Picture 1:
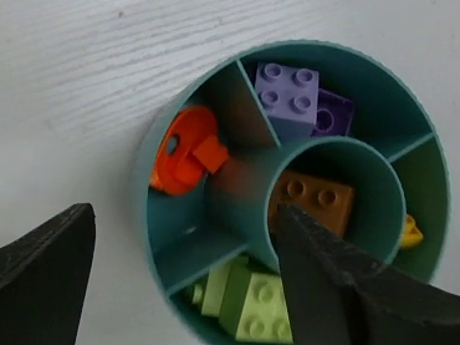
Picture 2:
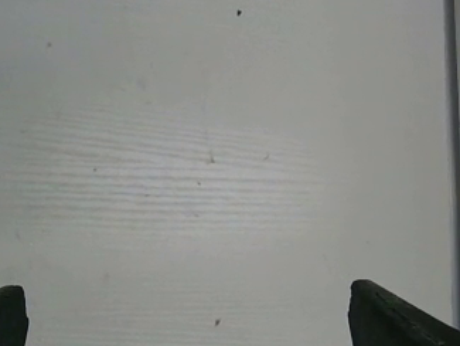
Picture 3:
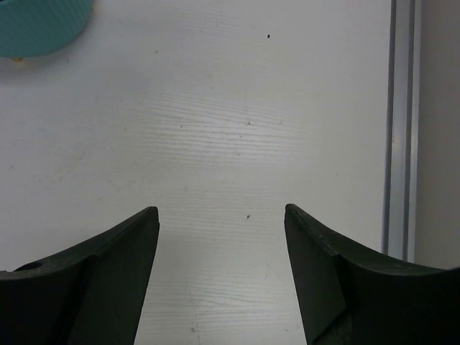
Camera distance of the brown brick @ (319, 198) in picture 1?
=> 22.0cm
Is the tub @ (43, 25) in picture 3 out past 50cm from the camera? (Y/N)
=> N
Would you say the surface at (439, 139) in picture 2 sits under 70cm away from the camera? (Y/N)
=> Y
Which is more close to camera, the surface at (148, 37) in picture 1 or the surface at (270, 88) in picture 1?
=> the surface at (270, 88) in picture 1
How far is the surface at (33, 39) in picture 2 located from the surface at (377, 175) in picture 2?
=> 24.4cm
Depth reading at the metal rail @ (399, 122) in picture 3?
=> 36.0cm
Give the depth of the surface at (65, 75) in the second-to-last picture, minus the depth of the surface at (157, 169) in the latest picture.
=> 5.7cm
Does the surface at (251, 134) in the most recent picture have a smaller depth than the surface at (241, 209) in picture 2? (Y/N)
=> Y
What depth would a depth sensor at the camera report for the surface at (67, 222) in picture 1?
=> 12.3cm
